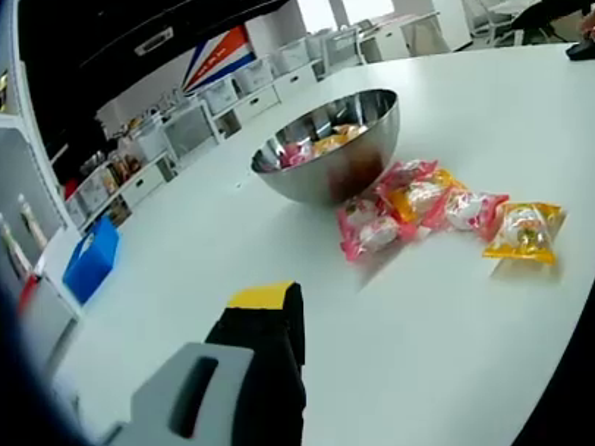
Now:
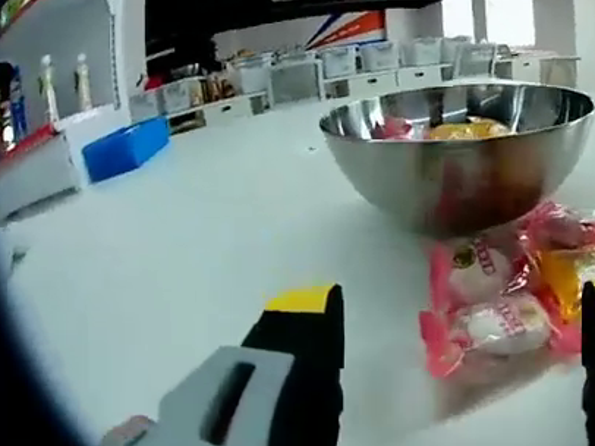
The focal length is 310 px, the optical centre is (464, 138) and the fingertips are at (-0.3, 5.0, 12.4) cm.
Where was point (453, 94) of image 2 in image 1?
[318, 115]
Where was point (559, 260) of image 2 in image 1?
[400, 193]
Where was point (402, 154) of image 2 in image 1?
[302, 169]
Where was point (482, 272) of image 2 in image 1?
[361, 212]
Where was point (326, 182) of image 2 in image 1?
[261, 204]
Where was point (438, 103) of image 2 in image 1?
[311, 125]
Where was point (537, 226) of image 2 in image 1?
[388, 179]
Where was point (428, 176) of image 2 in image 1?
[320, 176]
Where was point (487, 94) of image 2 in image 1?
[338, 109]
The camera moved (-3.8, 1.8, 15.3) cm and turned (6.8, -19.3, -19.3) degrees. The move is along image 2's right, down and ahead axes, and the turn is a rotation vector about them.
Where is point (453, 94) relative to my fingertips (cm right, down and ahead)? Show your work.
Match in image 1: (318, 115)
Lens distortion: too large to triangulate
Depth ≈ 31.3 cm
Right of the camera = (x - centre x) · depth / focal length = (453 - 464) · 31.3 / 310 = -1.1 cm
Down from the camera = (y - centre y) · depth / focal length = (94 - 138) · 31.3 / 310 = -4.4 cm
From the fingertips = (right, down, depth) - fingertips = (-1.1, -4.4, 31.3) - (-0.3, 5.0, 12.4) = (-0.8, -9.4, 18.9) cm
Between the fingers? no
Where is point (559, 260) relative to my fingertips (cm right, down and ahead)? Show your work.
Match in image 1: (400, 193)
Lens distortion: too large to triangulate
Depth ≈ 15.5 cm
Right of the camera ≈ 5.2 cm
Down from the camera ≈ 6.7 cm
From the fingertips = (right, down, depth) - fingertips = (5.2, 6.7, 15.5) - (-0.3, 5.0, 12.4) = (5.5, 1.7, 3.1) cm
Between the fingers? no
